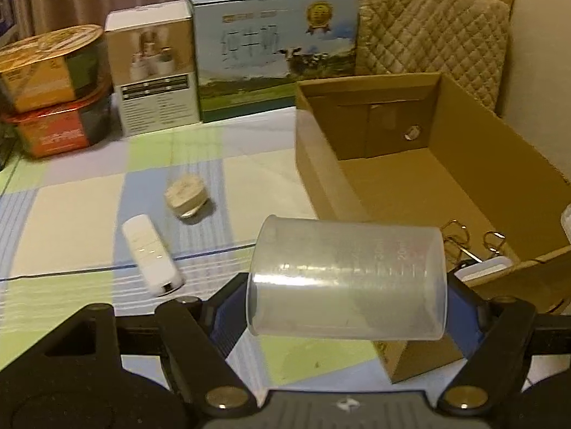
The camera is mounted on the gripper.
With the translucent plastic cup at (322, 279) as the fixed target, is the corrugated cardboard box at (398, 149) moved down or up in the image?
A: up
B: down
Answer: B: down
Horizontally speaking, does the corrugated cardboard box at (398, 149) need to move left or right to be in the middle of the image?
A: left
B: right
Answer: A: left
Looking at this image, is the translucent plastic cup narrow enough for a gripper whose fingers open to 100 millimeters?
A: Yes
B: No
Answer: A: Yes
Along the camera's depth axis, is the corrugated cardboard box at (398, 149) farther or closer than the translucent plastic cup?
A: farther
B: closer
Answer: A: farther
